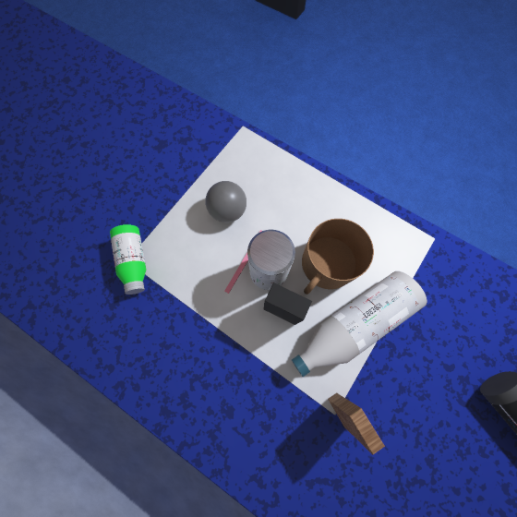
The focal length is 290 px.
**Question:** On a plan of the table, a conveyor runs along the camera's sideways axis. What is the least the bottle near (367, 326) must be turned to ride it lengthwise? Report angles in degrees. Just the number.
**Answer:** 33

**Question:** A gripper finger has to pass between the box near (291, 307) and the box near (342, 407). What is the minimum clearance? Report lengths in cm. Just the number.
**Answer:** 12

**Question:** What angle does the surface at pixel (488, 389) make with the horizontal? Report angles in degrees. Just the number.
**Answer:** 90

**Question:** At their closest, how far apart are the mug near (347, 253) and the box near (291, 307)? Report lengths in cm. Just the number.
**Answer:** 2

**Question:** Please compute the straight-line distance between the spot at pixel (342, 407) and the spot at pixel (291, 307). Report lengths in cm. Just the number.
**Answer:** 15

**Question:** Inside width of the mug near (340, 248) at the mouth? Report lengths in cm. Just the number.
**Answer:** 10

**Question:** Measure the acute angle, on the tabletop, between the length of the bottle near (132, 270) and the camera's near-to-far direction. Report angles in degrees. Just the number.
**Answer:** 15

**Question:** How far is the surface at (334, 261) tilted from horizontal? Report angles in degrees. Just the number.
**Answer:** 0

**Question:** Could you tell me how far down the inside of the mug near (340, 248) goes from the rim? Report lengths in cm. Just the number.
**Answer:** 8

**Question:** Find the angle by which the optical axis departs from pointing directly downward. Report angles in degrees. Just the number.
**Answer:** 16

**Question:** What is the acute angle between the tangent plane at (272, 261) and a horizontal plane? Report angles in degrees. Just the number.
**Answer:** 0

